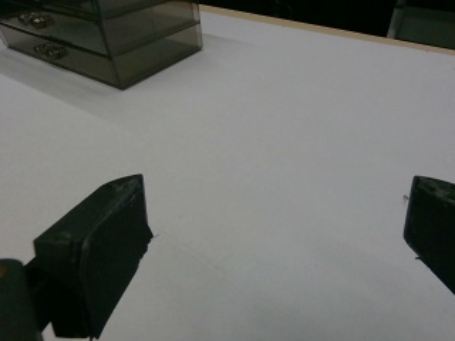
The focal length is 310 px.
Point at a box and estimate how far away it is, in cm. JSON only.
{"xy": [100, 31], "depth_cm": 28.2}
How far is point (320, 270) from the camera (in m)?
0.16
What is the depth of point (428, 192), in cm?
8.4
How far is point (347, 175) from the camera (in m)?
0.22
